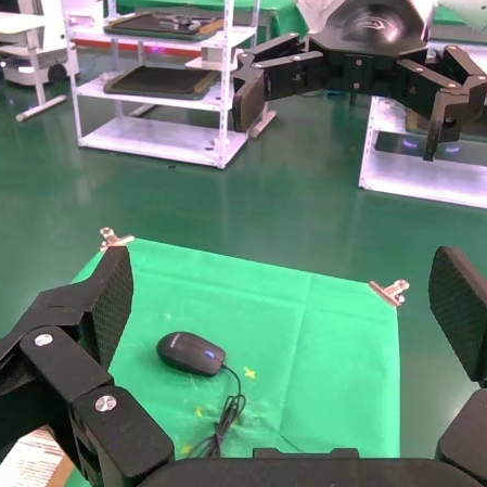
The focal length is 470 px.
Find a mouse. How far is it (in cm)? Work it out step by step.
Location: (188, 351)
Edges: (158, 342), (223, 364)
Apparent span = √((223 - 158)² + (364 - 342)²) = 69 px
Real span ≈ 9.8 cm
Depth = focal length × real span / apparent span = 470 × 9.8 / 69 = 66.8 cm
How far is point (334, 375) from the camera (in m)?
0.690
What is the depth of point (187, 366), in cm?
66.4
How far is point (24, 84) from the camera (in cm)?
339.2
